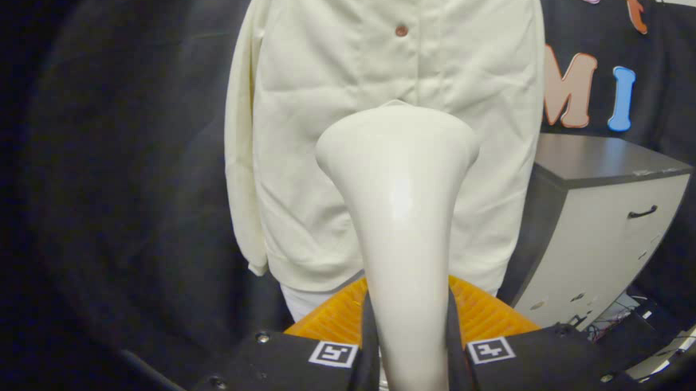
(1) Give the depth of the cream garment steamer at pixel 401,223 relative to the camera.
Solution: 11.0 centimeters
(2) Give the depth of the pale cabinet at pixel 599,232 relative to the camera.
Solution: 26.6 centimeters
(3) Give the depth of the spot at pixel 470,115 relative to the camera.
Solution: 23.6 centimeters
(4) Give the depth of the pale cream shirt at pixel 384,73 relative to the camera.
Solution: 23.4 centimeters
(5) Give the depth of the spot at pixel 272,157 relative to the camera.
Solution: 28.1 centimeters
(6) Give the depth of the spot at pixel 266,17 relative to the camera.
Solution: 22.5 centimeters
